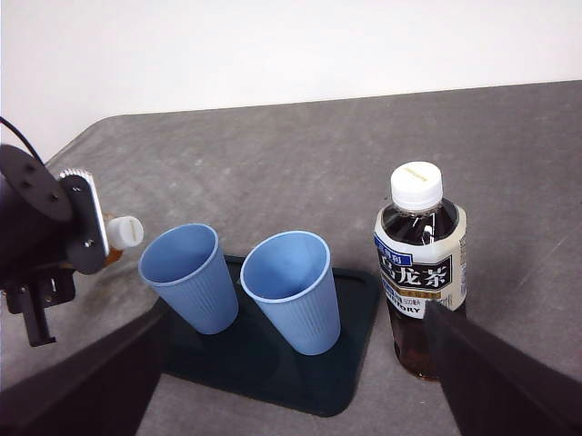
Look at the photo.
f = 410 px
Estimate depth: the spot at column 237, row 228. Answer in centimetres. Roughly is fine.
58 centimetres.
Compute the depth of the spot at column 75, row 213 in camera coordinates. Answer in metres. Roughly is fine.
0.30 metres.
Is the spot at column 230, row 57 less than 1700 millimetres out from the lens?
Yes.
